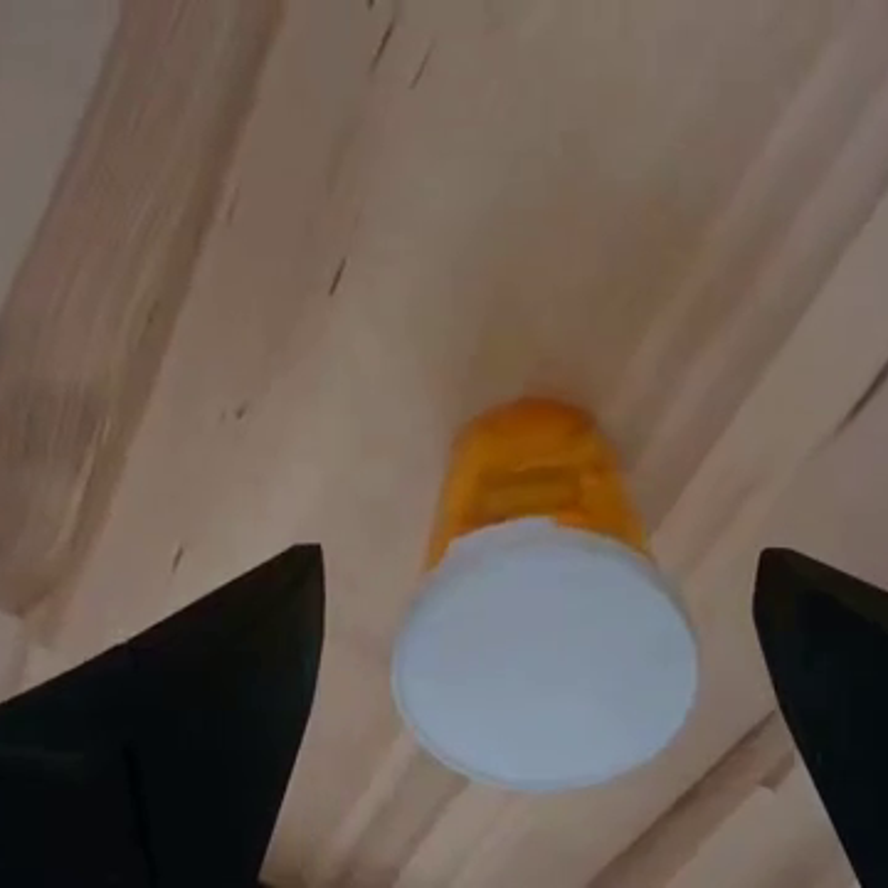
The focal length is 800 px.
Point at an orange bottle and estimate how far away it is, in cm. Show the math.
Location: (538, 627)
Endpoints: (393, 662), (646, 552)
Apparent span = √((646 - 393)² + (662 - 552)²) = 276 px
Real span ≈ 3.8 cm
Depth = focal length × real span / apparent span = 800 × 3.8 / 276 = 11.0 cm
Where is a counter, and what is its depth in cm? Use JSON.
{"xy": [307, 223], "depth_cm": 15.4}
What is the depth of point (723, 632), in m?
0.19
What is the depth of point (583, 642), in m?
0.11
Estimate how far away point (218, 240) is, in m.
0.16
